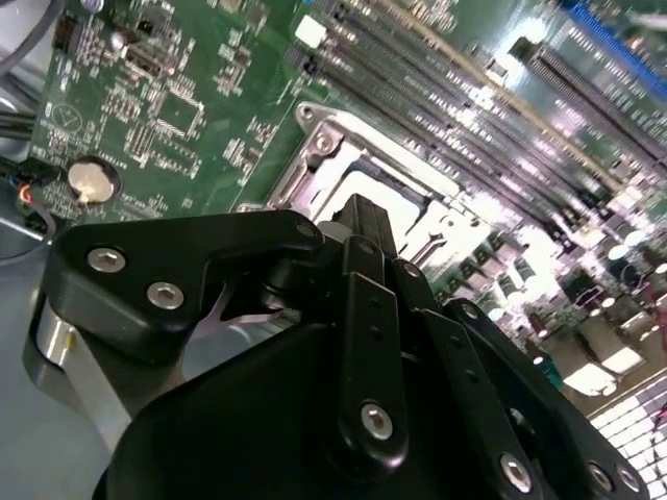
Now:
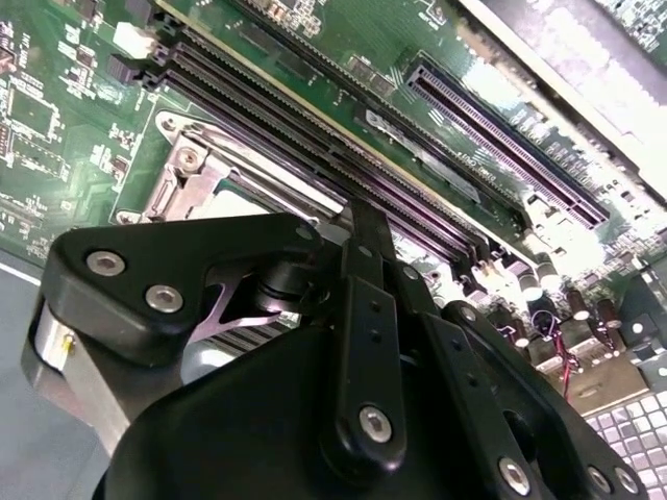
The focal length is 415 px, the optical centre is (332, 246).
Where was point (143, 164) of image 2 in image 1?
[273, 155]
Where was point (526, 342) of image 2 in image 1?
[612, 301]
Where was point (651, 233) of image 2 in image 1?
out of view
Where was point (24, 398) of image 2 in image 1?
hidden
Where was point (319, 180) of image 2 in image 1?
[437, 157]
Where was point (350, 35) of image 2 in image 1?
[476, 27]
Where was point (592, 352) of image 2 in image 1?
out of view
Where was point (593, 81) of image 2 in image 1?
out of view
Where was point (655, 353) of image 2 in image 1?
out of view
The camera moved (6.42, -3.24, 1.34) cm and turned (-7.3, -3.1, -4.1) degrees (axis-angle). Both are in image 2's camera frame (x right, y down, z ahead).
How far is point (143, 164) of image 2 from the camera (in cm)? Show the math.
Same point in image 1: (273, 155)
Lens distortion: small
Corrected for the turn = (273, 155) rotated by (7.3, 3.1, 4.1) degrees = (303, 95)
Parallax in x = 303 − 143 = 160 px
Pixels from centre = 303 − 332 = -29 px
Depth = (focal length × move right − pixels from centre × move ahead) ÷ parallax = (415 × 6.42 − (-29) × 1.34) ÷ 160 = (2664.3 − (-38.86)) ÷ 160 = 2703.16 ÷ 160 = 16.9 cm
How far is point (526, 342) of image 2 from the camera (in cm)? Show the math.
Same point in image 1: (612, 301)
Lens distortion: small
Corrected for the turn = (612, 301) rotated by (7.3, 3.1, 4.1) degrees = (639, 270)
Parallax in x = 639 − 526 = 113 px
Pixels from centre = 639 − 332 = 307 px
Depth = (focal length × move right − pixels from centre × move ahead) ÷ parallax = (415 × 6.42 − 307 × 1.34) ÷ 113 = (2664.3 − 411.38) ÷ 113 = 2252.92 ÷ 113 = 19.9 cm
